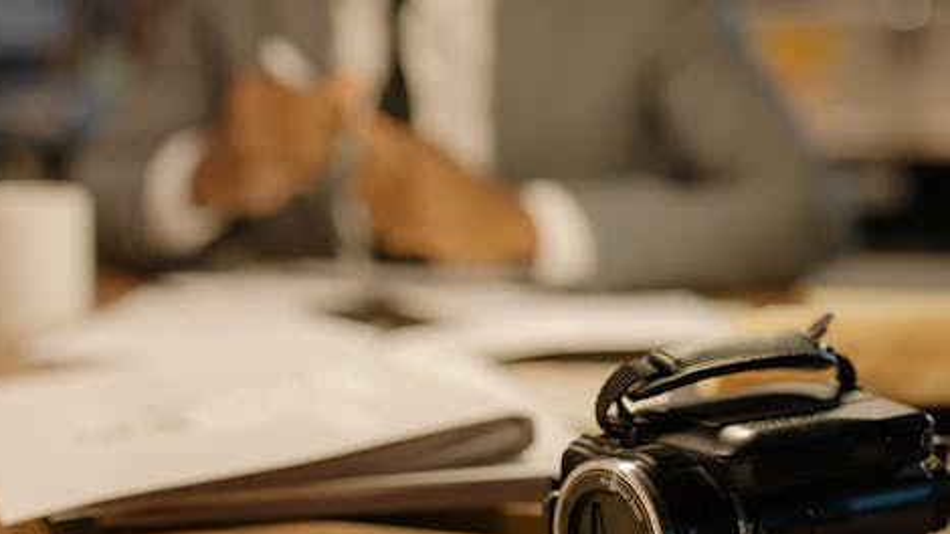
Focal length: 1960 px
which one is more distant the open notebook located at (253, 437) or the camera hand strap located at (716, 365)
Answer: the open notebook
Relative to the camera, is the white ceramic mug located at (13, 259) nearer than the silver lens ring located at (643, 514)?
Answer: no
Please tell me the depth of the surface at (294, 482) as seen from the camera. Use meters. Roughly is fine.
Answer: 0.73 meters
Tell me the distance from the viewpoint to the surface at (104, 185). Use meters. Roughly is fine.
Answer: 1.53 meters
